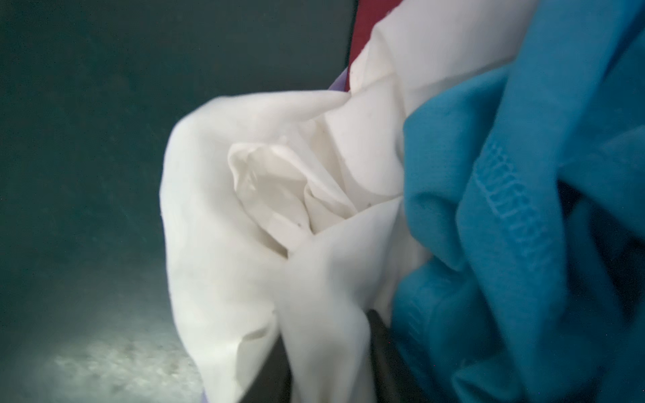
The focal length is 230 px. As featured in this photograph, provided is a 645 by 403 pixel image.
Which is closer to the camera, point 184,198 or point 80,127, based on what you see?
point 184,198

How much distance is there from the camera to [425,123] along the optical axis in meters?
0.074

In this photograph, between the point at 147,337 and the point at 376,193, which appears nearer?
the point at 376,193

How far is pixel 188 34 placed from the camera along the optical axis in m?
0.140

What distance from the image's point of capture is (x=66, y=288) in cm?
12.7

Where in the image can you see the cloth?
(244, 243)

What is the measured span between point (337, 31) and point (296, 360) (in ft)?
0.617

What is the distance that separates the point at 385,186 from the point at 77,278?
0.176 metres

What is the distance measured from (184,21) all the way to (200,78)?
3.2cm

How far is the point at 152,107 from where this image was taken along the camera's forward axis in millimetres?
136

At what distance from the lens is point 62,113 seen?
0.125 m

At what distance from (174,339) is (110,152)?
0.111 m

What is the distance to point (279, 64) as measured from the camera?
156 mm

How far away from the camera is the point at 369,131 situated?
0.091 meters

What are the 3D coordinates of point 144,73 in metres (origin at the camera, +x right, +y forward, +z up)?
(-0.107, 0.135, 0.069)

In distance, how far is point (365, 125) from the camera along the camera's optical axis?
9.2 cm

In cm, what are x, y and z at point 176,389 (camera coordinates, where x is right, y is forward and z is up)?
(-9.1, 14.0, -11.2)

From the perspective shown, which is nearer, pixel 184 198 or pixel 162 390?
pixel 184 198
